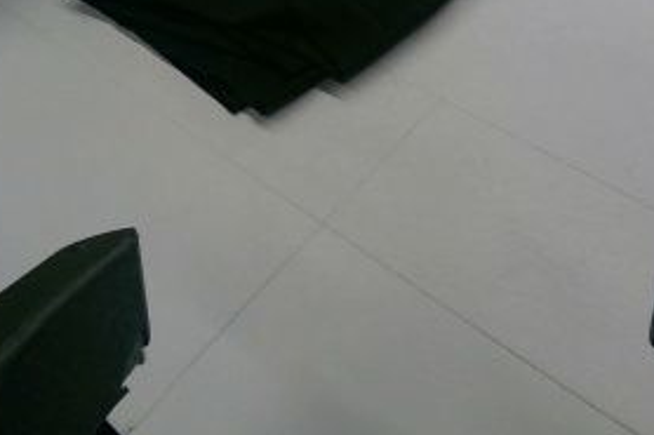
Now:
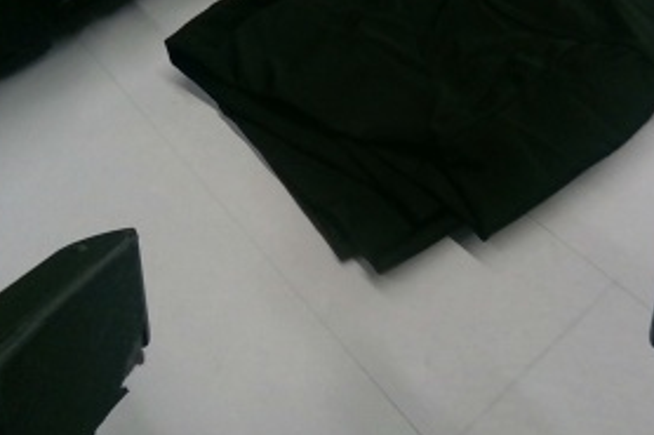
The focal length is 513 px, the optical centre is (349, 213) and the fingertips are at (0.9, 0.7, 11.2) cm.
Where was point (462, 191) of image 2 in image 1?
[321, 49]
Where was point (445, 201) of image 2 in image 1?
[309, 58]
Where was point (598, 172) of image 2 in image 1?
[423, 31]
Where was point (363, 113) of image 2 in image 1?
[237, 6]
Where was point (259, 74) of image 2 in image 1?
out of view
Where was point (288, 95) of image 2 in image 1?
out of view
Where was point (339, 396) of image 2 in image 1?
[243, 200]
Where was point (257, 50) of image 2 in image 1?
out of view
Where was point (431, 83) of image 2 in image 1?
out of view
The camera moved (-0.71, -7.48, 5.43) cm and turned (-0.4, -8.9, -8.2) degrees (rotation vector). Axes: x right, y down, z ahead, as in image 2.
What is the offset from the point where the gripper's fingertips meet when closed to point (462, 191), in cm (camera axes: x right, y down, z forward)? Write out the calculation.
Match in image 1: (321, 49)
Lens distortion: small
With the camera's turn undone = (321, 49) rotated by (0.4, 8.9, 8.2) degrees = (425, 47)
Shift in y = 47 - 191 = -144 px
Pixels from centre = 47 - 213 = -166 px
Depth = (focal length * move down - pixels from centre * move ahead) / shift = (513 * (-7.48) - (-166) * 5.43) / (-144) = (-3837.24 - (-901.38)) / (-144) = -2935.86 / (-144) = 20.4 cm
Right of the camera = (x - centre x) * depth / focal length = (462 - 349) * 20.4 / 513 = 4.5 cm
Down from the camera = (y - centre y) * depth / focal length = (191 - 213) * 20.4 / 513 = -0.9 cm
Offset = (right, down, depth) - fingertips = (4.5, -0.9, 20.4) - (0.9, 0.7, 11.2) = (3.6, -1.6, 9.2) cm
Between the fingers? no
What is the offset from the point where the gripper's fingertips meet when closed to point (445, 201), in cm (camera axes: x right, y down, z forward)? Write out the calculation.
Match in image 1: (309, 58)
Lens distortion: small
With the camera's turn undone = (309, 58) rotated by (0.4, 8.9, 8.2) degrees = (412, 55)
Shift in y = 55 - 201 = -146 px
Pixels from centre = 55 - 213 = -158 px
Depth = (focal length * move down - pixels from centre * move ahead) / shift = (513 * (-7.48) - (-158) * 5.43) / (-146) = (-3837.24 - (-857.94)) / (-146) = -2979.3 / (-146) = 20.4 cm
Right of the camera = (x - centre x) * depth / focal length = (445 - 349) * 20.4 / 513 = 3.8 cm
Down from the camera = (y - centre y) * depth / focal length = (201 - 213) * 20.4 / 513 = -0.5 cm
Offset = (right, down, depth) - fingertips = (3.8, -0.5, 20.4) - (0.9, 0.7, 11.2) = (2.9, -1.2, 9.2) cm
Between the fingers? no
